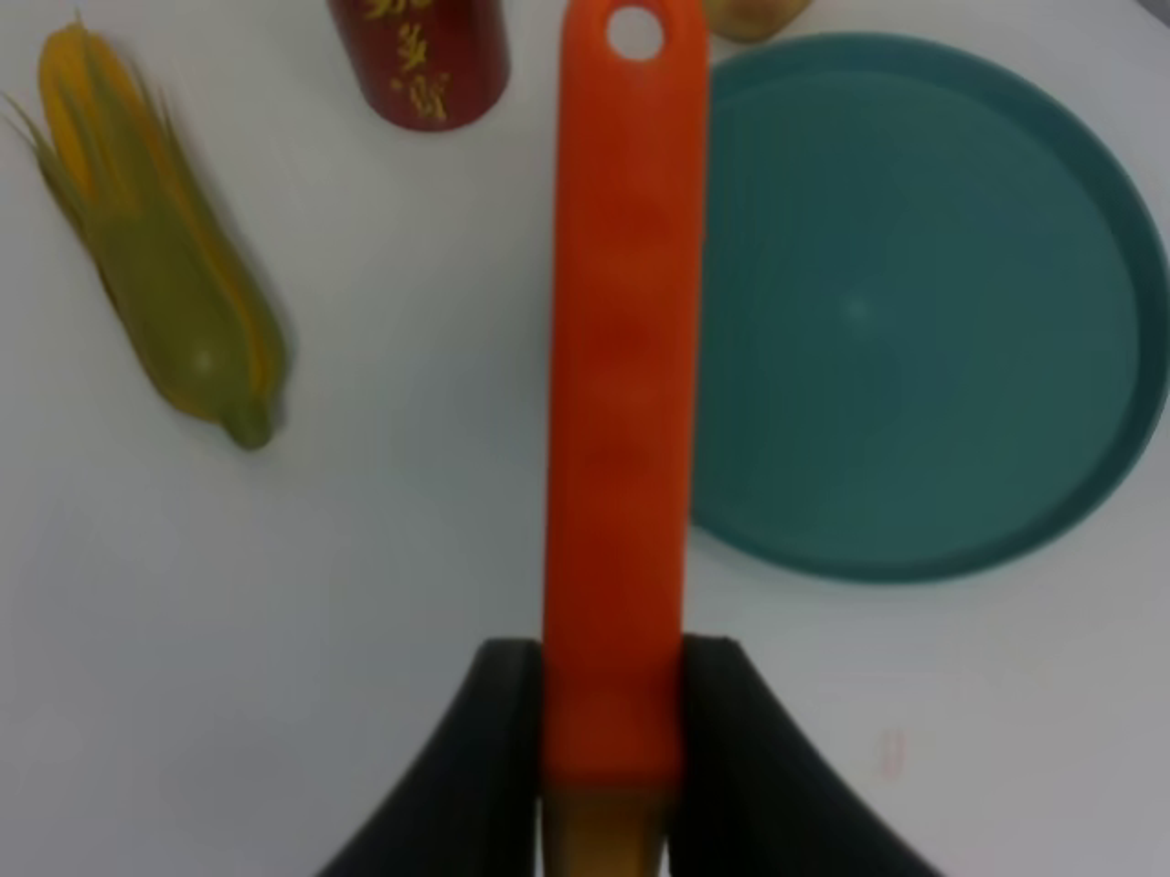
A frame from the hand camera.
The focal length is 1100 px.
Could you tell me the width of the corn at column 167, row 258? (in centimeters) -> 4.6 centimeters, roughly.
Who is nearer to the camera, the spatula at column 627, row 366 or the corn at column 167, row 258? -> the spatula
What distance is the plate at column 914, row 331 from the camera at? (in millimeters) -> Roughly 416 millimeters.
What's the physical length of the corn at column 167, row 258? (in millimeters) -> around 178 millimeters
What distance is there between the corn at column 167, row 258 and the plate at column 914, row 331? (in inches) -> Best guess: 10.7 inches.
